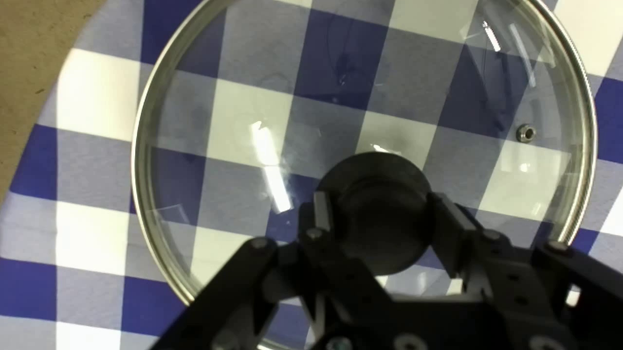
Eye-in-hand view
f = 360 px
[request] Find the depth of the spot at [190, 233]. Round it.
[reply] The depth is 22 cm.
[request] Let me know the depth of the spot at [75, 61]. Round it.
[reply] Its depth is about 20 cm.
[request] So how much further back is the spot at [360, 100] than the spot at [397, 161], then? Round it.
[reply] Roughly 3 cm.
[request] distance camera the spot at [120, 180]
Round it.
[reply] Estimated at 21 cm.
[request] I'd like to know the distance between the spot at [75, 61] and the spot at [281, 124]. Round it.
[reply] The distance is about 12 cm.
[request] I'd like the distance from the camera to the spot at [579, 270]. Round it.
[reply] I'd estimate 11 cm.
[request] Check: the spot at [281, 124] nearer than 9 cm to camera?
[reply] No.
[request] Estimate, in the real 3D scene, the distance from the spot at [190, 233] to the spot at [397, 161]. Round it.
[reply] About 14 cm apart.
